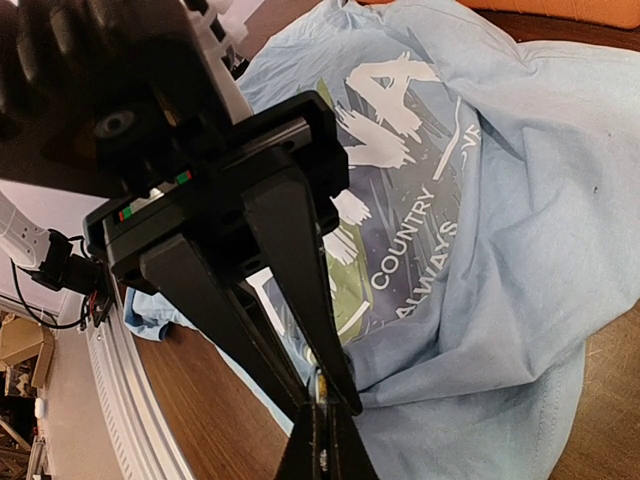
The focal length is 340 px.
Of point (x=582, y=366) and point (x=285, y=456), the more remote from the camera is point (x=582, y=366).
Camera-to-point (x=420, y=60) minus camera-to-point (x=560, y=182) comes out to 11 centimeters.
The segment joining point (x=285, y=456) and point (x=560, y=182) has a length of 18 centimeters.
